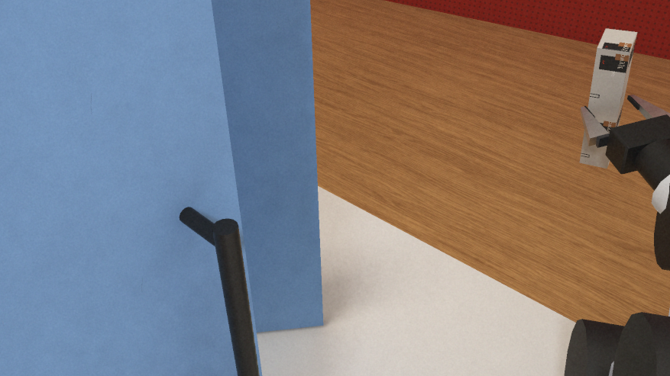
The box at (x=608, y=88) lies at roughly 81.0 centimetres from the camera.
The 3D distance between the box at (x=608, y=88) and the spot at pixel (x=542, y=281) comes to 94.2 centimetres.
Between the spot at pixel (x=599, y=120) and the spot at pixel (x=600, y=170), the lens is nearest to the spot at pixel (x=599, y=120).
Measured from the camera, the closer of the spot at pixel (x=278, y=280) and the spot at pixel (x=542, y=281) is the spot at pixel (x=278, y=280).
